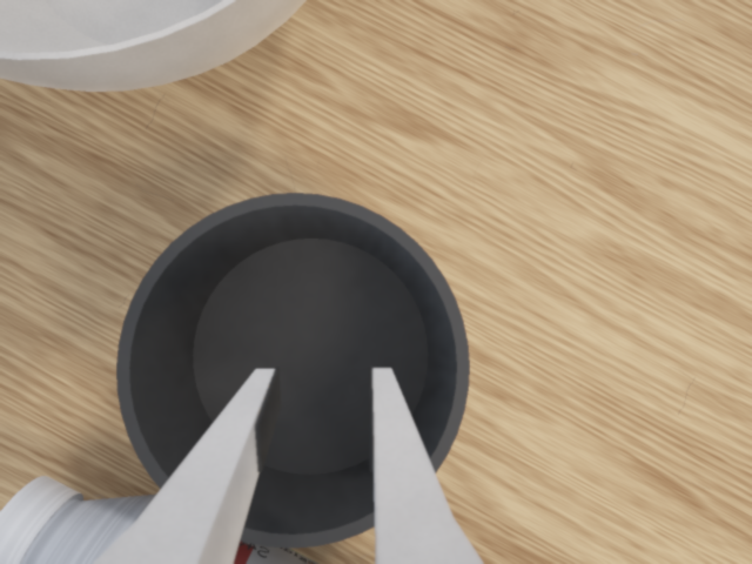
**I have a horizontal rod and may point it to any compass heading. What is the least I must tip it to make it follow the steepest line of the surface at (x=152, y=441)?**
89 deg.

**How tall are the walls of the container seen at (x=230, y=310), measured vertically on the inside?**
0.048m.

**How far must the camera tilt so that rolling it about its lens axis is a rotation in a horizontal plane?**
4 deg.

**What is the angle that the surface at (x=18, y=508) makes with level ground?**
43 deg.

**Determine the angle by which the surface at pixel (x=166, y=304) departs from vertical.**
2 deg.

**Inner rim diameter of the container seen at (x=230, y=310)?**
0.093m.

